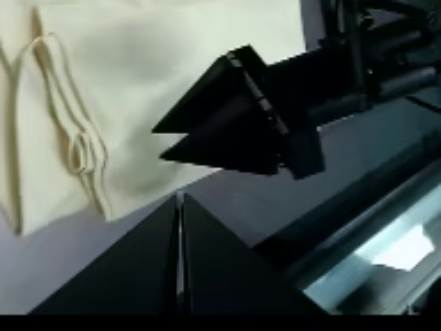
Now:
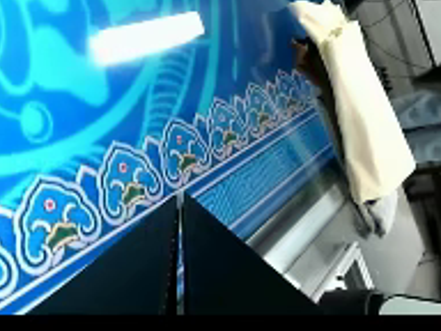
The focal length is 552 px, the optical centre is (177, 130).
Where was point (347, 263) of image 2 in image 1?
out of view
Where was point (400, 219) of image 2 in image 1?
out of view
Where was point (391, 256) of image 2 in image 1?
out of view
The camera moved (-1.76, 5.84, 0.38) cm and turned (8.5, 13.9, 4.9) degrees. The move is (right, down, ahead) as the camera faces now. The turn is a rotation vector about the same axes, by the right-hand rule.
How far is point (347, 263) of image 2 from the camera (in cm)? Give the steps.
Match in image 1: out of view, so can't triangulate
Depth ~ 87.3 cm
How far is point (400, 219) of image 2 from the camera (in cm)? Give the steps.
Match in image 1: out of view, so can't triangulate
Depth ~ 114.1 cm
